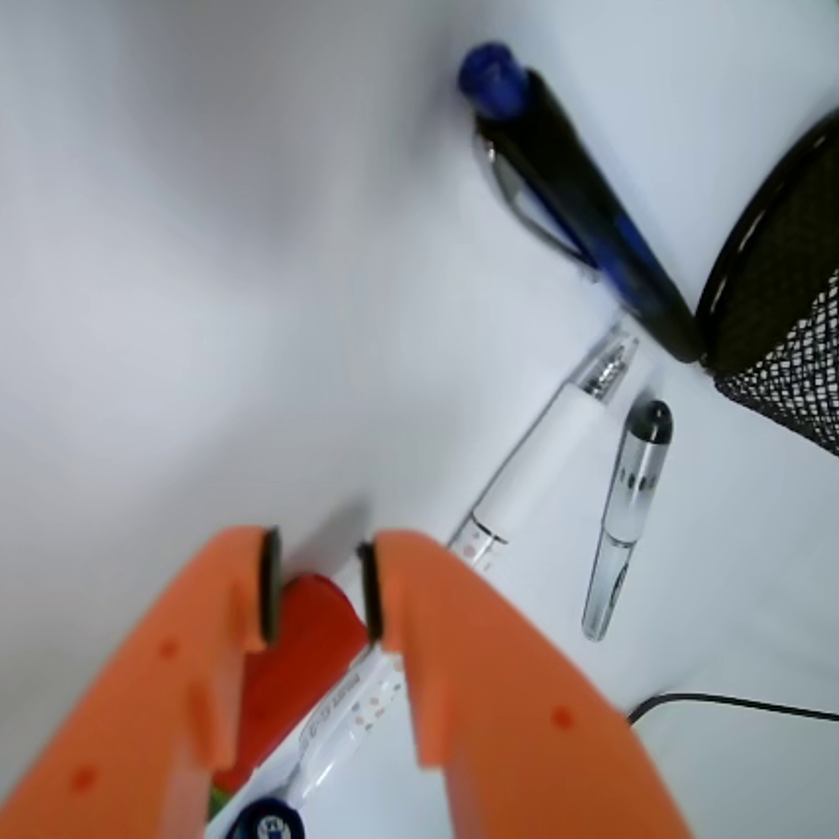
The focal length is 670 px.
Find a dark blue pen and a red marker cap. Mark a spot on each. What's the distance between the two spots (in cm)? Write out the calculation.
Dark blue pen: pixel (576, 213), depth ≈ 10.5 cm
Red marker cap: pixel (293, 672), depth ≈ 11.4 cm
Offset in the image plane ≈ 8.9 cm
Depth offset = 11.4 − 10.5 = 0.9 cm
Distance = √(offset in the image plane² + depth offset²) = √(8.9² + 0.9²) = 8.9 cm
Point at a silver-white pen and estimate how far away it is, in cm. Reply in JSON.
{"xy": [625, 515], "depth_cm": 20.4}
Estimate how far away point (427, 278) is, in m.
0.11
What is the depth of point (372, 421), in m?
0.12
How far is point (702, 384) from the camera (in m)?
0.21
